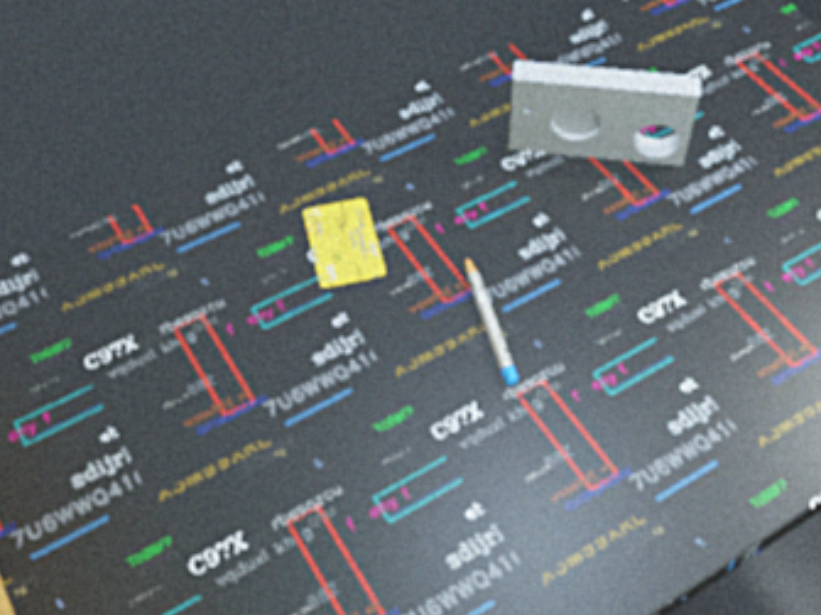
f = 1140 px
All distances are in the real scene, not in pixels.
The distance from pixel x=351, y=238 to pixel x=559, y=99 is 0.21 metres.
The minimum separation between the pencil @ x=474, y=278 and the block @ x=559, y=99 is 0.13 metres.
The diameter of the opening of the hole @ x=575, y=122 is 0.04 metres.
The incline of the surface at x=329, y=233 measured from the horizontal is 0 degrees.
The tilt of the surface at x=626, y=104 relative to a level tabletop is 90 degrees.
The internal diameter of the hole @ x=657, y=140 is 0.04 metres.
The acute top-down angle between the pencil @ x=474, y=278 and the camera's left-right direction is 75 degrees.
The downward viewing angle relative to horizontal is 54 degrees.
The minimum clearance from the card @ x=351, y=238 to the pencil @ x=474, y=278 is 0.07 metres.
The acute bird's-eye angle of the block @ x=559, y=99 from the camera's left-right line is 8 degrees.
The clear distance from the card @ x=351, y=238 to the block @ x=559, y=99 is 0.14 metres.
